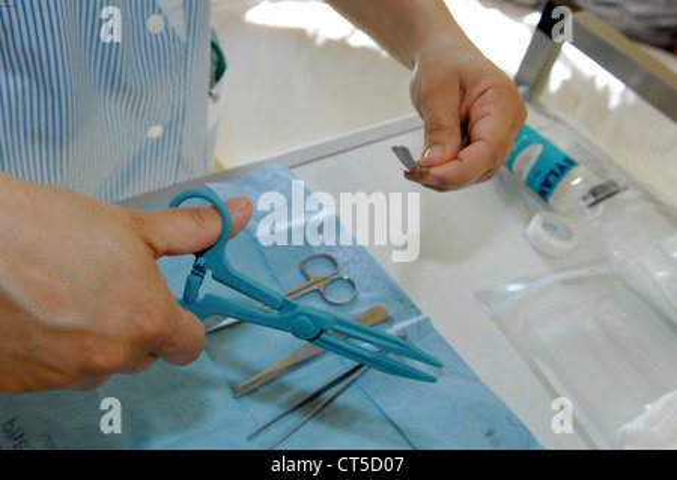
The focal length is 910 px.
Input: Can you tell me whether the metal tweezers at pixel (303, 355) or pixel (662, 227) is closer to the camera?
Output: the metal tweezers at pixel (303, 355)
Input: Does the gap between the lens and the white tape roll exceed 30 cm? (Y/N)
Output: Y
Input: Give me the range from the camera to pixel (653, 346).
Output: 64.4 cm
Input: From the viewpoint of this shot, is pixel (449, 407) under 100 cm away? (Y/N)
Output: Y
Input: If I'm looking through this camera, how far away is pixel (212, 327)?
Output: 59.6 cm
